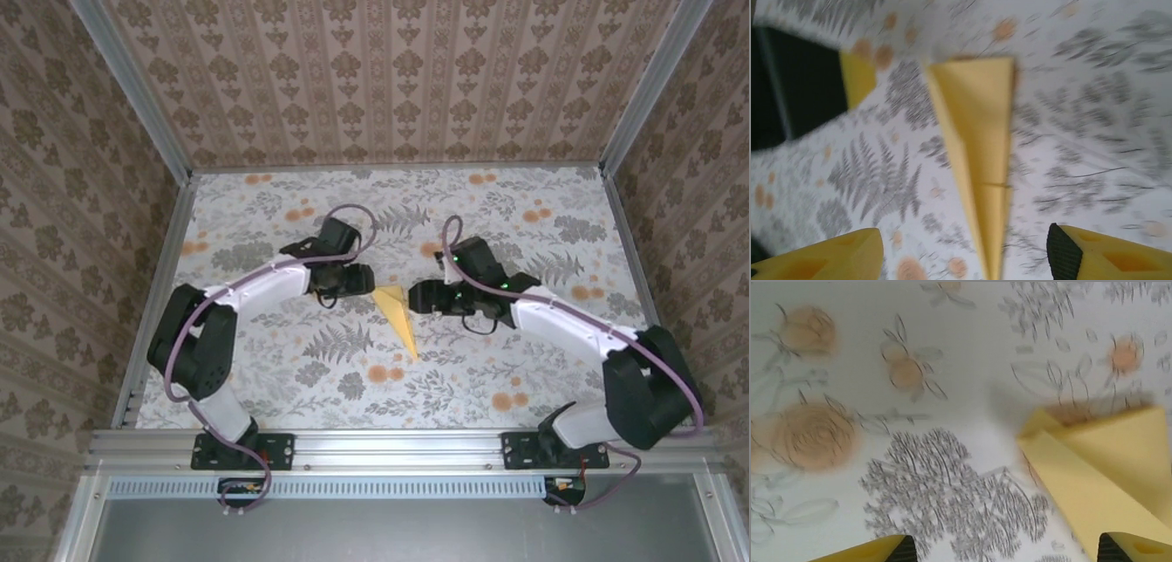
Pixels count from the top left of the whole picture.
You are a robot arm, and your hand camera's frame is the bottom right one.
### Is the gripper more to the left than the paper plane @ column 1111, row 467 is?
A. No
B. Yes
B

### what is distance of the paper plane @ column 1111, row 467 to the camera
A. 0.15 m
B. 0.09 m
A

